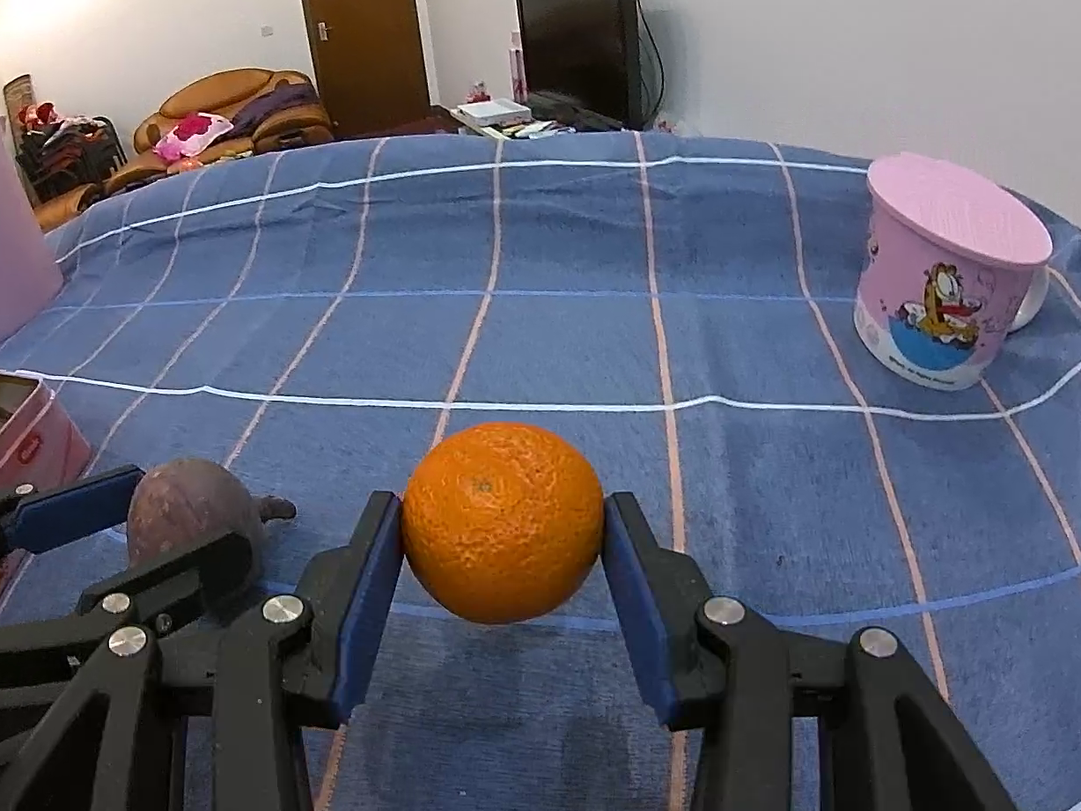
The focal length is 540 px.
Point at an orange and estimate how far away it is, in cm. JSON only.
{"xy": [503, 504], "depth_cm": 10.4}
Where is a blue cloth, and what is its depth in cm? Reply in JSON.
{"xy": [503, 766], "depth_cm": 10.9}
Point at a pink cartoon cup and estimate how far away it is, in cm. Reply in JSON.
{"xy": [944, 249], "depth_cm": 15.9}
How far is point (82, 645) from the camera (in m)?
0.072
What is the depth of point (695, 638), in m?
0.070
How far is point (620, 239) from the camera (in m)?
0.296
